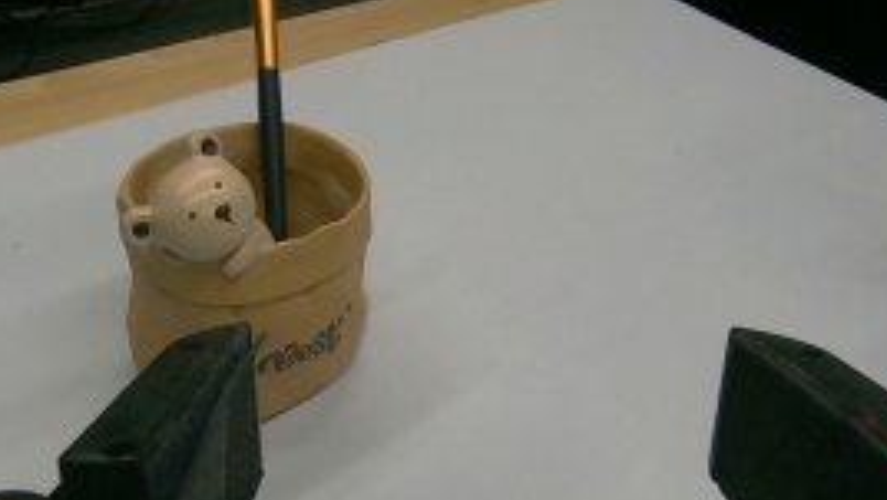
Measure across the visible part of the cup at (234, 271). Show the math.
True size ≈ 7.2 cm
Opposite edges: (130, 271), (362, 271)
Size in pixels = 362 - 130 = 232 px
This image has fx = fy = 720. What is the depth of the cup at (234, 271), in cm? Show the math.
Depth = focal length * true size / size in pixels = 720 * 7.2 / 232 = 22.3 cm
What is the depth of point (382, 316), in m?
0.30
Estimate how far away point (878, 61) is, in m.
0.74
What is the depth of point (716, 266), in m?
0.35
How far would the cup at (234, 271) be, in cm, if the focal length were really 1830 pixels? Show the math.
Depth = focal length * true size / size in pixels = 1830 * 7.2 / 232 = 56.8 cm
